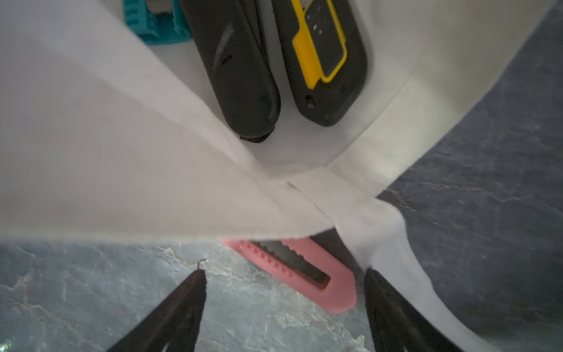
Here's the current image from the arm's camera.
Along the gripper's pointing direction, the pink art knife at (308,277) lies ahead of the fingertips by 11 millimeters.
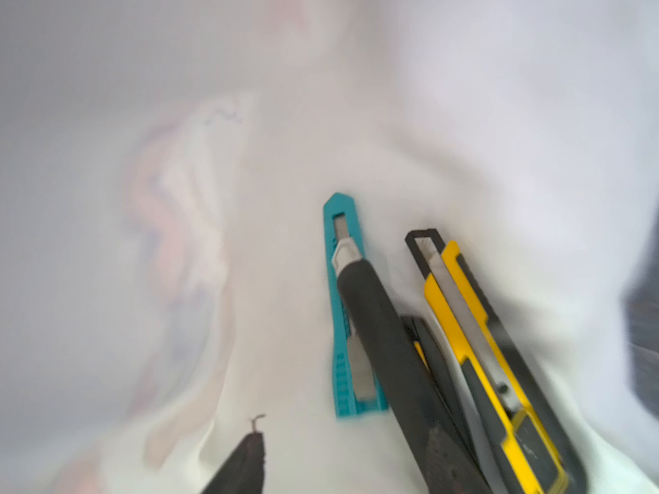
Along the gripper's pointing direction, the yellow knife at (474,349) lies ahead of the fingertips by 72 millimeters.
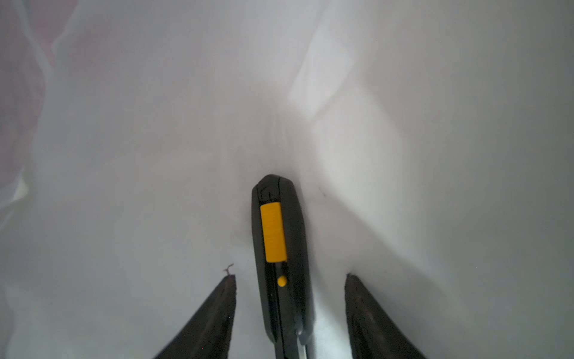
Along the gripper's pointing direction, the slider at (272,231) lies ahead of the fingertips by 27 millimeters.
